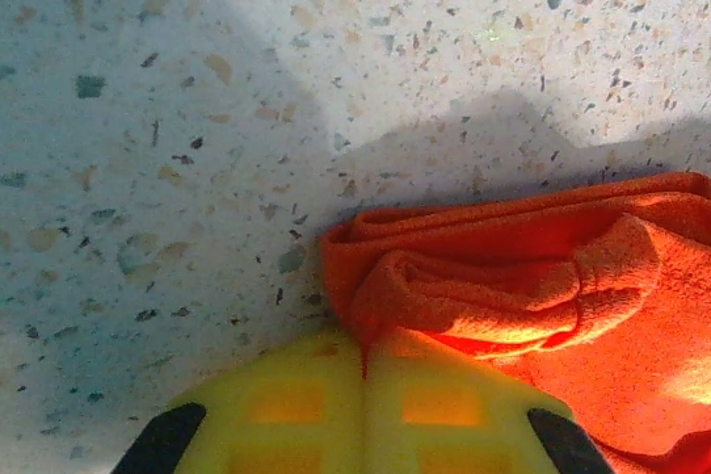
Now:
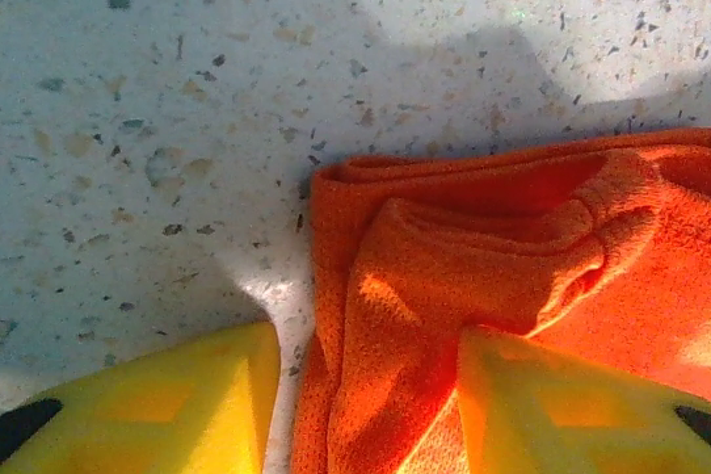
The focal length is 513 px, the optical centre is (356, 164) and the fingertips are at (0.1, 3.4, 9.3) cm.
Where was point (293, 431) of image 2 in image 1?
out of view
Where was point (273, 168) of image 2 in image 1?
[253, 246]
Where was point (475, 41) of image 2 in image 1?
[458, 107]
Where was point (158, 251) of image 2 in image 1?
[130, 338]
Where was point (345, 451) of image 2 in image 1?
out of view
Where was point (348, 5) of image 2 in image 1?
[332, 80]
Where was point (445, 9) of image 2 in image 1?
[429, 79]
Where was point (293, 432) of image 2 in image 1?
out of view
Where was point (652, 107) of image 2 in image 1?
[624, 157]
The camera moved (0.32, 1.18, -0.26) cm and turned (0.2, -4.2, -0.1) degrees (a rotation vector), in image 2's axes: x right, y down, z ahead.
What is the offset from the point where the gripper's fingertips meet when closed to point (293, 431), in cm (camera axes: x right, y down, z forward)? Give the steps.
In image 1: out of view, so can't triangulate
Depth: about 10.3 cm
Right of the camera = (x - centre x) * depth / focal length = (293 - 356) * 10.3 / 513 = -1.3 cm
Down from the camera = (y - centre y) * depth / focal length = (431 - 164) * 10.3 / 513 = 5.4 cm
Offset = (right, down, depth) - fingertips = (-1.3, 5.4, 10.3) - (0.1, 3.4, 9.3) = (-1.4, 2.0, 1.0) cm
Between the fingers? no
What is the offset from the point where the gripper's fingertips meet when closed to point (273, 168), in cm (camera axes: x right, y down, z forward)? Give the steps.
In image 1: (253, 246)
Lens distortion: small
Without the rotation = (253, 246) rotated by (-0.2, 4.2, 0.1) degrees = (291, 247)
Disparity in y = 247 - 168 = 79 px
Pixels from centre = 247 - 164 = 83 px
Depth = (focal length * move down - pixels from centre * move ahead) / disparity = (513 * 1.18 - 83 * (-0.26)) / 79 = (605.34 - (-21.58)) / 79 = 626.92 / 79 = 7.9 cm
Right of the camera = (x - centre x) * depth / focal length = (273 - 356) * 7.9 / 513 = -1.3 cm
Down from the camera = (y - centre y) * depth / focal length = (168 - 164) * 7.9 / 513 = 0.1 cm
Offset = (right, down, depth) - fingertips = (-1.3, 0.1, 7.9) - (0.1, 3.4, 9.3) = (-1.4, -3.3, -1.4) cm
Between the fingers? no
